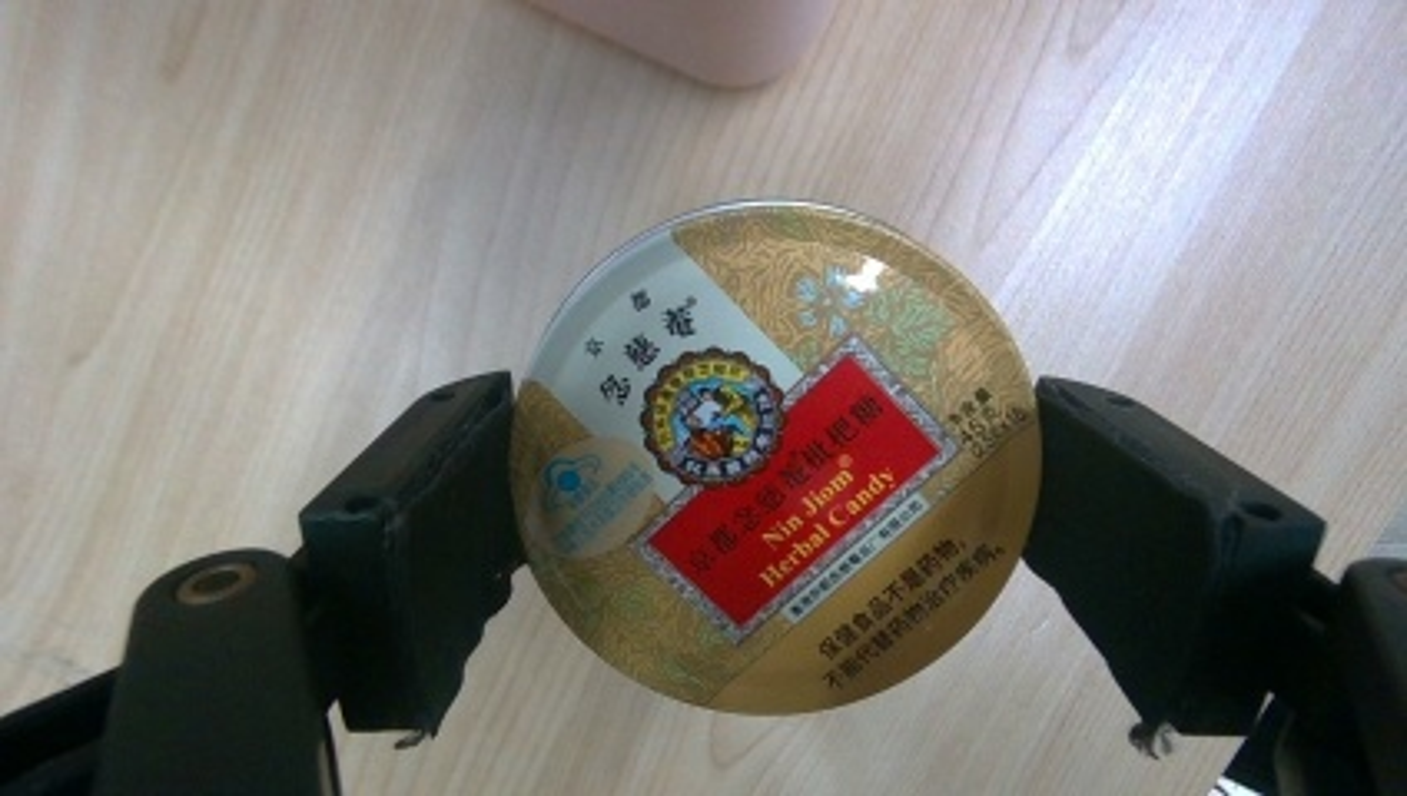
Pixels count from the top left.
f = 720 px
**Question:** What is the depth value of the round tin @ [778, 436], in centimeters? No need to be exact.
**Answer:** 9 cm

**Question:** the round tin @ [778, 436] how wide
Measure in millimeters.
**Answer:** 65 mm

